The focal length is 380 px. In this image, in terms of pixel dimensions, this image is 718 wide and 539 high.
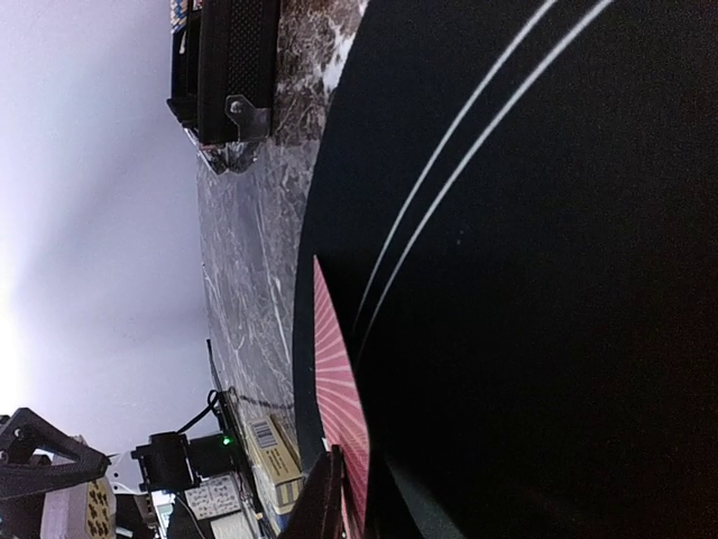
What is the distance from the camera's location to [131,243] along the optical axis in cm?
51.1

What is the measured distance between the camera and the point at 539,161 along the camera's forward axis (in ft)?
0.169

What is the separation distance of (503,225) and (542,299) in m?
0.014

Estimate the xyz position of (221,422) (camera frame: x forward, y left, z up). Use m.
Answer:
(0.548, 0.199, -0.238)

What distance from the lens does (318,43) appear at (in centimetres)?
11.5

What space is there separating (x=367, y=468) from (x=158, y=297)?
59.1 centimetres

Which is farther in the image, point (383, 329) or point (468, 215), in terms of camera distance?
point (383, 329)

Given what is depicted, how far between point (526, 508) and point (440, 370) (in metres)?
0.035

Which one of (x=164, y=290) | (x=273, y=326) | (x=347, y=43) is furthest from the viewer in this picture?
(x=164, y=290)

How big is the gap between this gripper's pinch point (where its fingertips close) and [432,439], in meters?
0.024

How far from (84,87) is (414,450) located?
1.779 feet

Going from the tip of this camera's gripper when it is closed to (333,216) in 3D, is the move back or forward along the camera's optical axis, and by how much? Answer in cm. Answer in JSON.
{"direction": "forward", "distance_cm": 2.3}

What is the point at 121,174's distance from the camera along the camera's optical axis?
458 millimetres

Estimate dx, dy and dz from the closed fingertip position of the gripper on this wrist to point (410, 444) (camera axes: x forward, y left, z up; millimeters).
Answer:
(2, -16, 5)

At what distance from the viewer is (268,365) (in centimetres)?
23.8

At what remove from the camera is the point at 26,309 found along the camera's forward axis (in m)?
0.464

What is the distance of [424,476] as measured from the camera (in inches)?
3.57

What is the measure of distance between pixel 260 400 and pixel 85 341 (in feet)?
1.529

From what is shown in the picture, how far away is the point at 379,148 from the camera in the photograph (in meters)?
0.089

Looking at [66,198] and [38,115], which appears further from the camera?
[66,198]

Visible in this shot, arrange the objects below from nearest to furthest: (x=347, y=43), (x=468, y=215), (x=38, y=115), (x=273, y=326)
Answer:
1. (x=468, y=215)
2. (x=347, y=43)
3. (x=273, y=326)
4. (x=38, y=115)

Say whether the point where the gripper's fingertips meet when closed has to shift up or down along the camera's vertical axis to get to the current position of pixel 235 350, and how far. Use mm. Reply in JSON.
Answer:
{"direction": "down", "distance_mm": 27}

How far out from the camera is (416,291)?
0.085 m

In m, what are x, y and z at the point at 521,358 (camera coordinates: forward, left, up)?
(0.060, -0.029, -0.015)

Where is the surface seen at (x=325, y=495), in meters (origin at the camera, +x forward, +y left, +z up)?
(0.070, 0.005, -0.046)

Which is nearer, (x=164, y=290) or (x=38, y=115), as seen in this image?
(x=38, y=115)

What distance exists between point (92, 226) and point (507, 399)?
1.884ft
